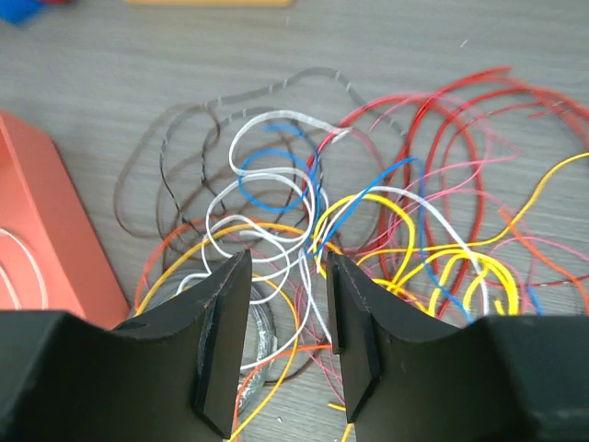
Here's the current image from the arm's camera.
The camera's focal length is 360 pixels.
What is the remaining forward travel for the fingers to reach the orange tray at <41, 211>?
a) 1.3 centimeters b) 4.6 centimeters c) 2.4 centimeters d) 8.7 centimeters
d
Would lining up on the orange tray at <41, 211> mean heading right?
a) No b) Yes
a
